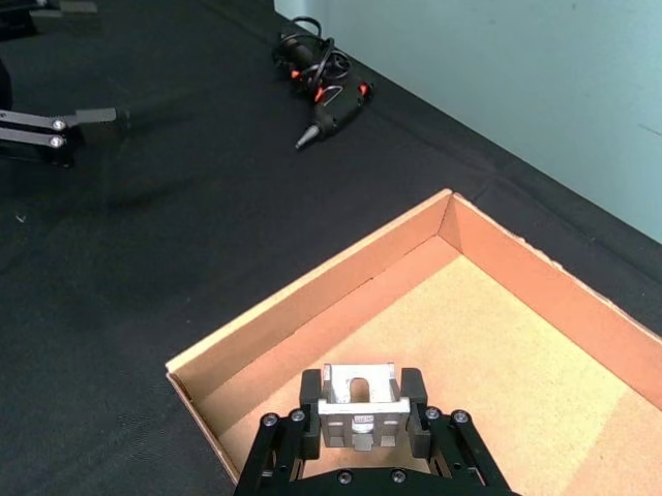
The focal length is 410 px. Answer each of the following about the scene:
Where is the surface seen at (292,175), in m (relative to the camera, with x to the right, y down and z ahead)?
(-0.031, -0.060, 0.330)

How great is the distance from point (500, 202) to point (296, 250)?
0.555 feet

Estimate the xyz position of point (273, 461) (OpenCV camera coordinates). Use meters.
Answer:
(-0.017, 0.066, 0.125)

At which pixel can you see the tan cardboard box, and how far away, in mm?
(341, 300), 254 mm

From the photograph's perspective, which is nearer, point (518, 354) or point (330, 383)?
point (330, 383)

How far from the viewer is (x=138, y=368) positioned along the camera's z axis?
0.220m

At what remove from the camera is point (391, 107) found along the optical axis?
40.2cm

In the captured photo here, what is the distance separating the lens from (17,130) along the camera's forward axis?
194 mm

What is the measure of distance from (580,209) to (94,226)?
1.204ft

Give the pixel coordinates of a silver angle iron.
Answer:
(359, 401)

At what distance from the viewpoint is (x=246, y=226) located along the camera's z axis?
29.1 cm

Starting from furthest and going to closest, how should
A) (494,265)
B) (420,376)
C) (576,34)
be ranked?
(576,34), (494,265), (420,376)

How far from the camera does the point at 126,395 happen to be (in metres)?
0.210

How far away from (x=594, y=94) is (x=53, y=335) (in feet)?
2.109

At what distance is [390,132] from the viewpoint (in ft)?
1.235

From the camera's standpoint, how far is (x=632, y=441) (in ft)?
0.692

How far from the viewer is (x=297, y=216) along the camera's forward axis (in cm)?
30.2

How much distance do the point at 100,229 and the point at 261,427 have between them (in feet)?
0.693

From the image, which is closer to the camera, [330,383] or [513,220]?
[330,383]
